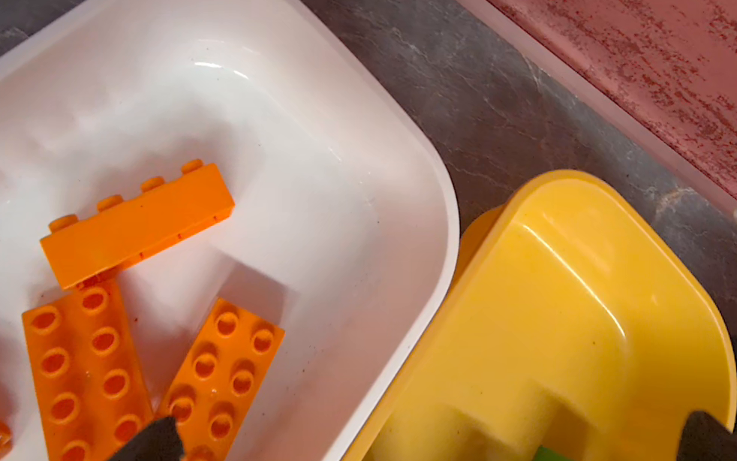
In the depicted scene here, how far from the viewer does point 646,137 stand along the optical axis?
0.360 metres

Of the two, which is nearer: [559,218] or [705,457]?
[705,457]

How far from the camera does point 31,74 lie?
17.8cm

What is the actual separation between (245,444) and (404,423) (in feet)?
0.242

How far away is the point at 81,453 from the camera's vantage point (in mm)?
197

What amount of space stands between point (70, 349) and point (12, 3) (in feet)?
0.464

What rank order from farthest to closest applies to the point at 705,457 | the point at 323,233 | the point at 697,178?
the point at 697,178, the point at 323,233, the point at 705,457

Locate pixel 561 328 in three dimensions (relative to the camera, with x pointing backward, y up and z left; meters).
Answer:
(-0.295, -0.052, -0.114)

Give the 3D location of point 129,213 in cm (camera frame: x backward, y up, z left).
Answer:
(-20.5, 0.8, 8.8)

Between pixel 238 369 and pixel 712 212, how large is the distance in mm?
342

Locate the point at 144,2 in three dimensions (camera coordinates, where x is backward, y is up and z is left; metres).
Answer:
(-0.190, 0.080, 0.082)

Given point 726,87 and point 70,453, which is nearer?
point 70,453

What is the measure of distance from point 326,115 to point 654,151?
0.871 feet

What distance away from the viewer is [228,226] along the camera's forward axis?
243 mm

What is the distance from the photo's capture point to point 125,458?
9.1cm

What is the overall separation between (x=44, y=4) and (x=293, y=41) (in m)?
0.114

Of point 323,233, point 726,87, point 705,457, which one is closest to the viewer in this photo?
point 705,457

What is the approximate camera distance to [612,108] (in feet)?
1.155

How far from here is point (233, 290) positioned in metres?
0.242

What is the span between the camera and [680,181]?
347mm

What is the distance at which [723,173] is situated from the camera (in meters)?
0.369

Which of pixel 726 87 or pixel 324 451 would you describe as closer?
pixel 324 451

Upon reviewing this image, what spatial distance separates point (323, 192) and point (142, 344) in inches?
3.79
